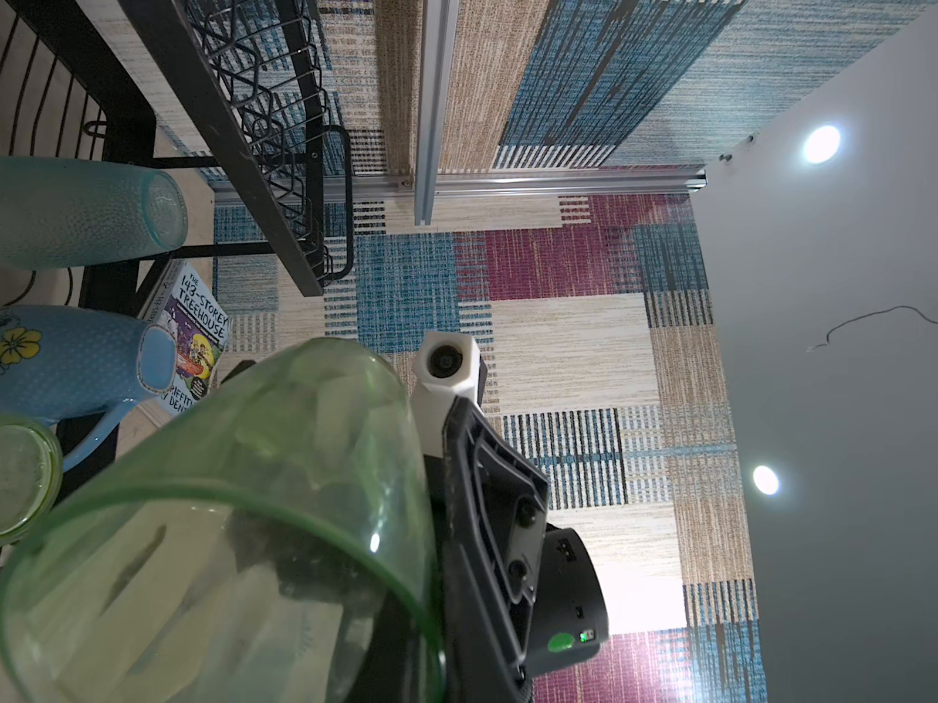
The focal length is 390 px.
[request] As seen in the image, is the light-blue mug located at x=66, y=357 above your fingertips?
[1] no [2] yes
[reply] 2
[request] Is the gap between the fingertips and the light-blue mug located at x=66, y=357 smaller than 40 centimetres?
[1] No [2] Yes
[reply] 2
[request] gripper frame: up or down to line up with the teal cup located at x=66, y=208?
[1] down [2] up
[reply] 2
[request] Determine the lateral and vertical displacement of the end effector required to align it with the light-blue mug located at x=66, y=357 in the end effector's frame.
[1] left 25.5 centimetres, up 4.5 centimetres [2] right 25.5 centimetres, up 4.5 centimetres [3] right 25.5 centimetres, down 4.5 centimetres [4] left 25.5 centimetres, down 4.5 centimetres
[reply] 4
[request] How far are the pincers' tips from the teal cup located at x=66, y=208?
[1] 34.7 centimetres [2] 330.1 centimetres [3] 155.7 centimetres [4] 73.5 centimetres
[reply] 1
